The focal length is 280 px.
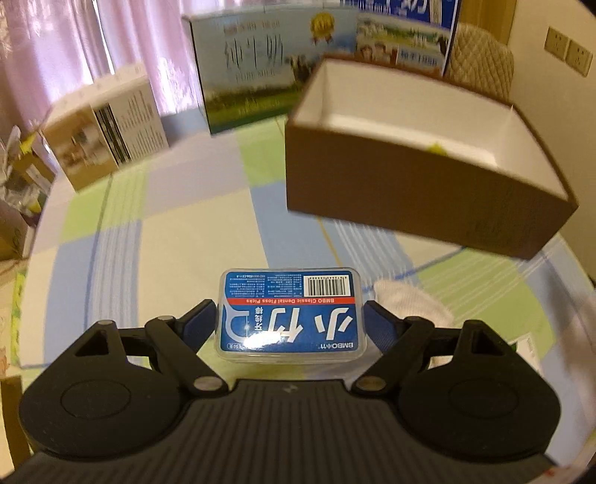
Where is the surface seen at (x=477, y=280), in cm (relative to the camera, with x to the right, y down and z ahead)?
(21.5, 5.0, 26.4)

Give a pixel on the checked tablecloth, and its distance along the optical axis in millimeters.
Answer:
(194, 261), 286 millimeters

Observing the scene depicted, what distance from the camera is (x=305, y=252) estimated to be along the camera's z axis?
293mm

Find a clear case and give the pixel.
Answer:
(291, 311)

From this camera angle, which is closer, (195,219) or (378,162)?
(378,162)

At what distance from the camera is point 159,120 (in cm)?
36.1

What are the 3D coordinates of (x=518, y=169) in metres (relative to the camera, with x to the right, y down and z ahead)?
(0.357, -0.106, 0.316)

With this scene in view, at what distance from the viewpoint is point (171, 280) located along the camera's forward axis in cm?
27.2

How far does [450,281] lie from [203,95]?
1.354 ft

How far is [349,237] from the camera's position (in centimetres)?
30.3

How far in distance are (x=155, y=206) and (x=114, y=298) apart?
0.13 meters

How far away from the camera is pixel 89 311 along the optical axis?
24.4 centimetres

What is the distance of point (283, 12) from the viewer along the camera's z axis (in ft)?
1.00

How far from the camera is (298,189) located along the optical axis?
0.29 metres

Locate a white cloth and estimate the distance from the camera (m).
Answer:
(410,302), 0.239 m

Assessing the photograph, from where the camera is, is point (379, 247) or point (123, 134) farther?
point (123, 134)

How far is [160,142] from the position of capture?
0.39m

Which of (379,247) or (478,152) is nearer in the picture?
(379,247)

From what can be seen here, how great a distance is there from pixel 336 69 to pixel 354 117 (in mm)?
95

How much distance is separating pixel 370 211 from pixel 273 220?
110 millimetres
